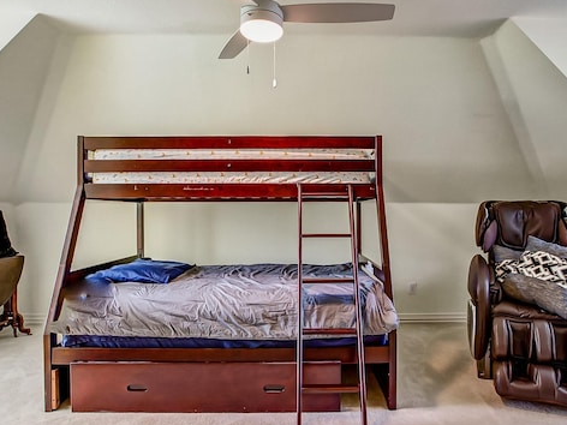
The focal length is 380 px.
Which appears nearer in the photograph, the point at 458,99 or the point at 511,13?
the point at 511,13

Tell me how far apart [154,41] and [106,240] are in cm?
213

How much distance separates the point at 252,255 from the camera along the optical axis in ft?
13.3

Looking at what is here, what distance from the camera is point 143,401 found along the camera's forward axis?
2214mm

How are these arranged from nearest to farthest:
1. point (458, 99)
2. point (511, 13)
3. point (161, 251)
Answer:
point (511, 13)
point (458, 99)
point (161, 251)

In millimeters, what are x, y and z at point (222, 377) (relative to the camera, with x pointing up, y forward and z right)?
(-993, 2248, -368)

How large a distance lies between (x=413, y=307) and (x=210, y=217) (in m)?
2.39

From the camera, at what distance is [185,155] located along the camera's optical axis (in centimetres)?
252

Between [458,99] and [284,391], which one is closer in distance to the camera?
[284,391]

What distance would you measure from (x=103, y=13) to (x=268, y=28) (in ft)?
4.63

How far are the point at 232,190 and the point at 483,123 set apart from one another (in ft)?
7.94

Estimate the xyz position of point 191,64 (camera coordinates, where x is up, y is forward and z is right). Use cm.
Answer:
(118, 307, -74)

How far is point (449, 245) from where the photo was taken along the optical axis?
13.9 feet

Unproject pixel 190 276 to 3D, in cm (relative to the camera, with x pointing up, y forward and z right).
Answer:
(-49, 283, -71)

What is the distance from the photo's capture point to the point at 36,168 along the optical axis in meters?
3.63

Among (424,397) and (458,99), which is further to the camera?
(458,99)

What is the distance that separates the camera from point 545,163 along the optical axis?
3736 millimetres

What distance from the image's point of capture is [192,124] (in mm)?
3462

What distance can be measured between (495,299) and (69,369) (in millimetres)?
2832

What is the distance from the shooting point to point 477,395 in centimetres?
254

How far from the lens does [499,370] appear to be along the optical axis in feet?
7.93

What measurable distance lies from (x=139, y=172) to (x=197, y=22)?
3.90 feet

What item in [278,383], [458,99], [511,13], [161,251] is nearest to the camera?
[278,383]
